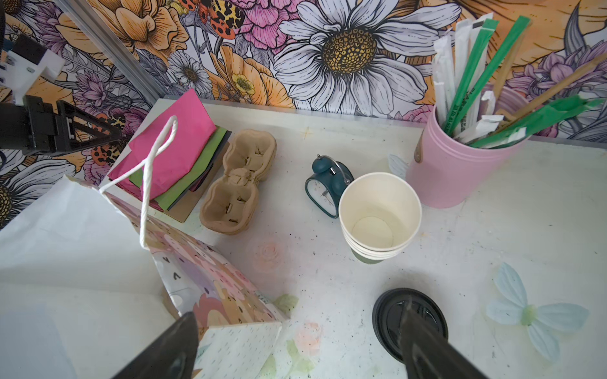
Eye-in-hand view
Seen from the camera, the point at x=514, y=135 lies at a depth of 20.4cm.
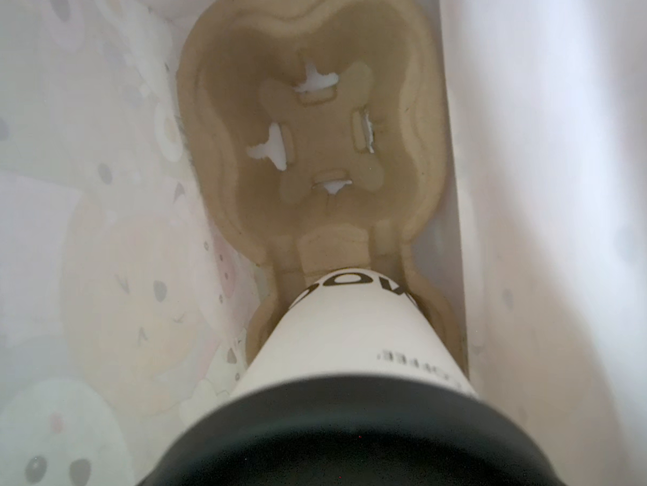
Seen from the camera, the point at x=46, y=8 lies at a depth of 10.0cm.
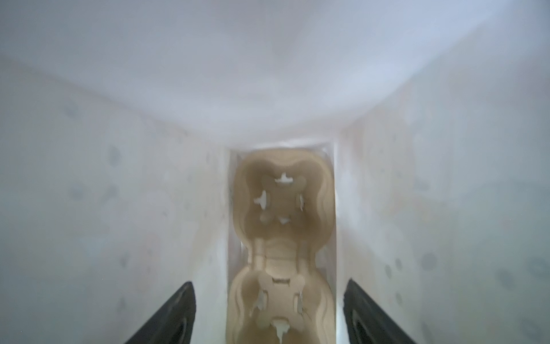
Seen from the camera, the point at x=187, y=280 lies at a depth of 16.9cm.
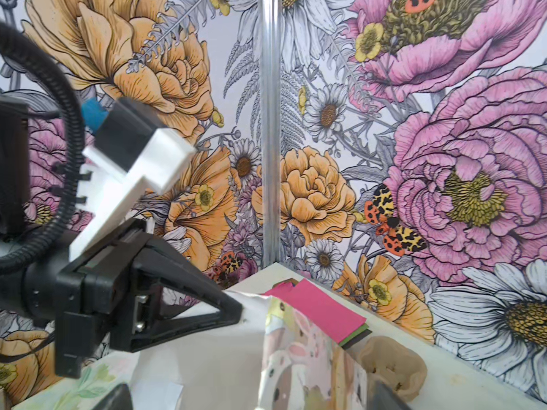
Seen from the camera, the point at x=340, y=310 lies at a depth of 59.6cm.
